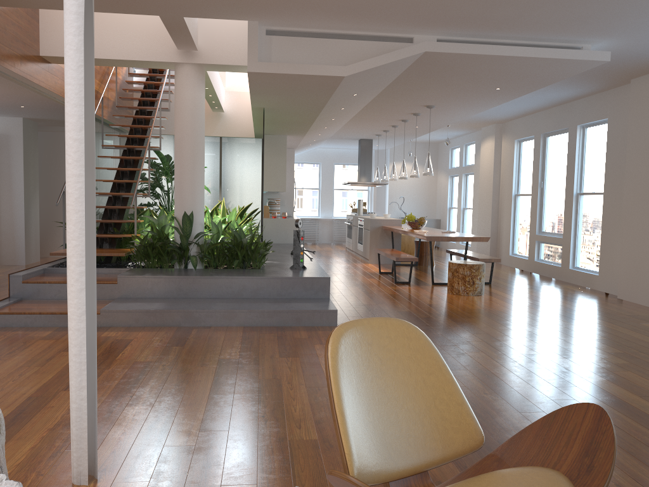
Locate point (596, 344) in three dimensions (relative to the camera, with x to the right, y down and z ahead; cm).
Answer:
(227, 84, 470)

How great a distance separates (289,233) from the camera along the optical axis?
9.97 m

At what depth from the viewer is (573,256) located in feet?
27.6

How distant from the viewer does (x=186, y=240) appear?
5.97m

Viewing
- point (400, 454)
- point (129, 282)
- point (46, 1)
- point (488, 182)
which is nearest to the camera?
point (400, 454)

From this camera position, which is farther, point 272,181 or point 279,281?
point 272,181

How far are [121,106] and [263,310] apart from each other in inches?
200

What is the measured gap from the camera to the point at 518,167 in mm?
10357

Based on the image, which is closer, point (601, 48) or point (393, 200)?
point (601, 48)

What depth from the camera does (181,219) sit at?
614cm

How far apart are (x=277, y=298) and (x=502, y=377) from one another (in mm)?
2569

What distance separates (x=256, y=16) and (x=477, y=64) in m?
2.24

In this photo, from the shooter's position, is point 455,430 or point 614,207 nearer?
point 455,430

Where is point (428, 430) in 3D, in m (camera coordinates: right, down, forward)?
(0.34, 0.62, 1.85)

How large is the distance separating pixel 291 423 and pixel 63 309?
300cm

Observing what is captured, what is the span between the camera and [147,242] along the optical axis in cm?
620

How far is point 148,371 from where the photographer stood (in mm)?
3686

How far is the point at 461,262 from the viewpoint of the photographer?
7094 millimetres

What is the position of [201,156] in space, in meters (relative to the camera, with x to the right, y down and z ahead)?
(-1.35, -0.96, 6.17)

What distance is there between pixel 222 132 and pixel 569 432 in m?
9.31

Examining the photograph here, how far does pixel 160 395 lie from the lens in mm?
3253

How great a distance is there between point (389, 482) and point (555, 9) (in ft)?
13.5

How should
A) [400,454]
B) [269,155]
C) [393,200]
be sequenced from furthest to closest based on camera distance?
1. [393,200]
2. [269,155]
3. [400,454]
